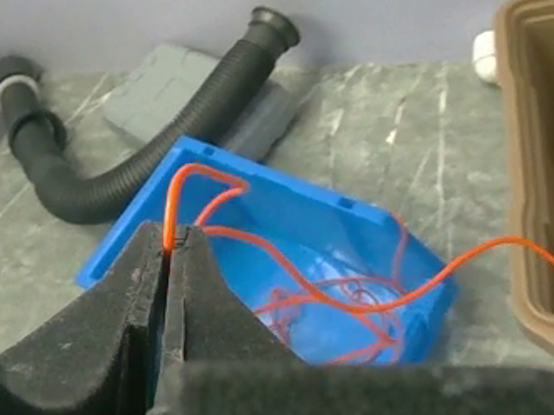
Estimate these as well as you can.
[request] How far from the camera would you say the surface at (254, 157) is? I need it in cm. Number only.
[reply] 69.4
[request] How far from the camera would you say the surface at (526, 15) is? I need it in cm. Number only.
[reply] 47.0
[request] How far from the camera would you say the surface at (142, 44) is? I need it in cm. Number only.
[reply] 82.3
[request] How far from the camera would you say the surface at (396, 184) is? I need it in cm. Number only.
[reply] 64.5
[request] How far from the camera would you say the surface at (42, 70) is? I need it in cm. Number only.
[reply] 93.6
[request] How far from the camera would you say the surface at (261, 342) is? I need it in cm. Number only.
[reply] 8.7
